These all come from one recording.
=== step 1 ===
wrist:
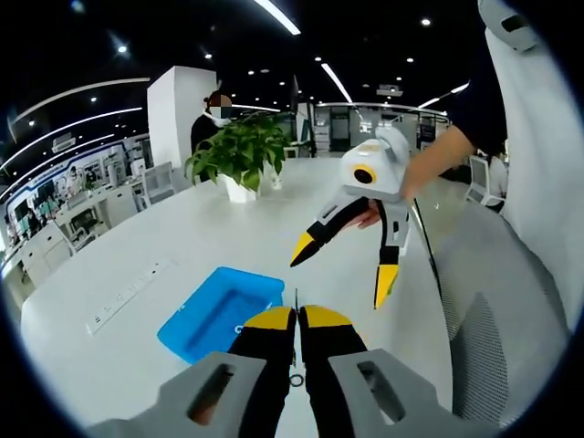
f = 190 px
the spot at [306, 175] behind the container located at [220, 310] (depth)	82.7cm
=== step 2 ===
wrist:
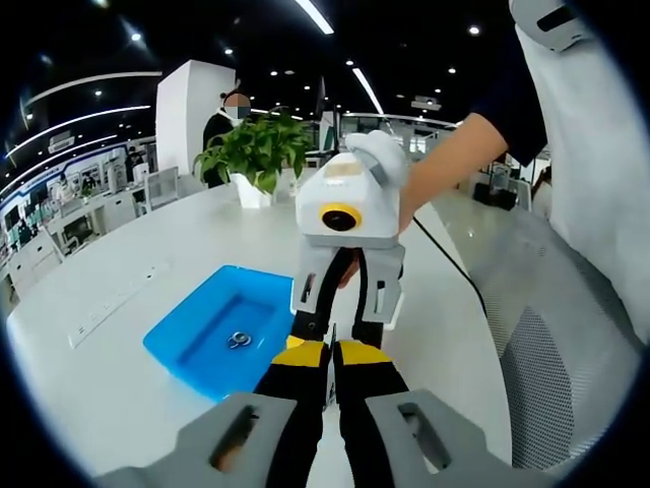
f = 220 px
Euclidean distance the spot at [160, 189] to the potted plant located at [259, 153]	215.2cm
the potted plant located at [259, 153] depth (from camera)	56.0cm
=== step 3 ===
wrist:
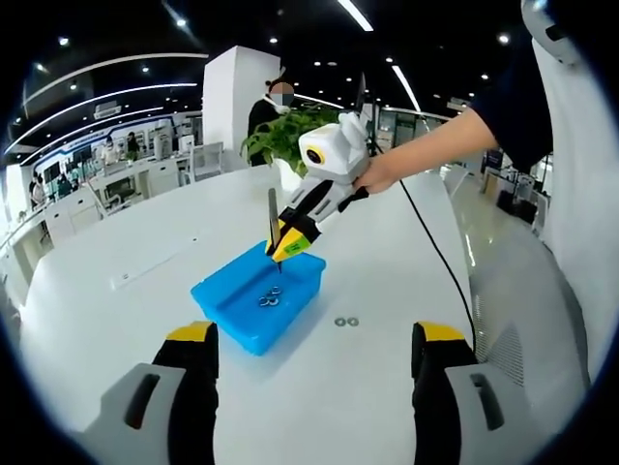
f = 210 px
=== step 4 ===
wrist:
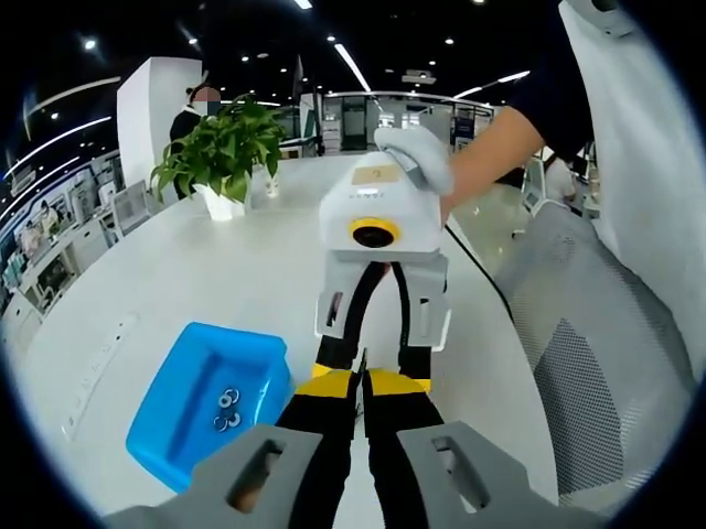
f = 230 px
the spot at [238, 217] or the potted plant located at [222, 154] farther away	the spot at [238, 217]
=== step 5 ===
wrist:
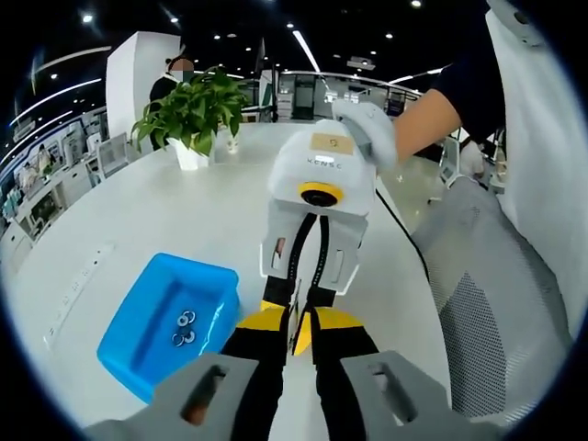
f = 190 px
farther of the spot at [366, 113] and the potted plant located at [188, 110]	the potted plant located at [188, 110]
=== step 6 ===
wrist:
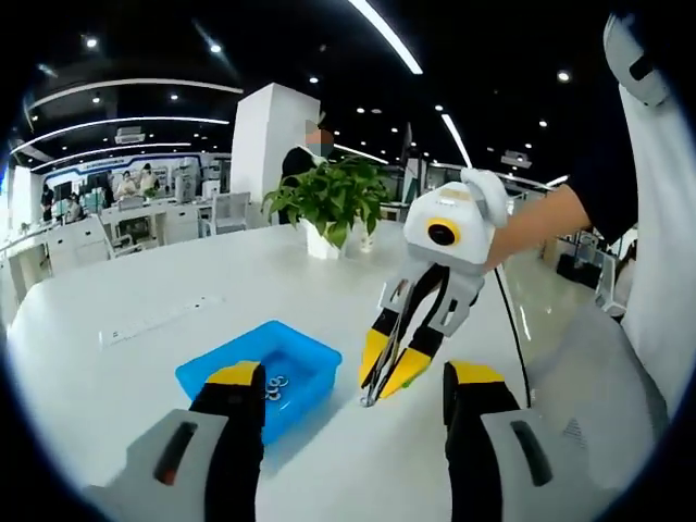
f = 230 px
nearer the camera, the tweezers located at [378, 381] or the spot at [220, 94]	the tweezers located at [378, 381]
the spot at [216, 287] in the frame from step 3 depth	26.5cm
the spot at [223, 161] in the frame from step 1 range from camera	58.9cm
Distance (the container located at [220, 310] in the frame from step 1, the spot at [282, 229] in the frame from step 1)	28.9cm
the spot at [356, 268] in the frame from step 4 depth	17.2cm
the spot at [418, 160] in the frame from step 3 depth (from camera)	25.3cm
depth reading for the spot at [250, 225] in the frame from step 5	34.4cm
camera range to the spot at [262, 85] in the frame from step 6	256.3cm
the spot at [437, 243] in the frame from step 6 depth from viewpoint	17.3cm
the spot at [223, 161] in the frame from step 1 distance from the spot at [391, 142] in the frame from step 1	54.6cm
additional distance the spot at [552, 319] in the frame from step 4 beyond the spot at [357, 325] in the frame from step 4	5.8cm
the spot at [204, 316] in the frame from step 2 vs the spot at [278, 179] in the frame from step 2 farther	the spot at [278, 179] in the frame from step 2
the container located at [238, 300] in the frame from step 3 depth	28.4cm
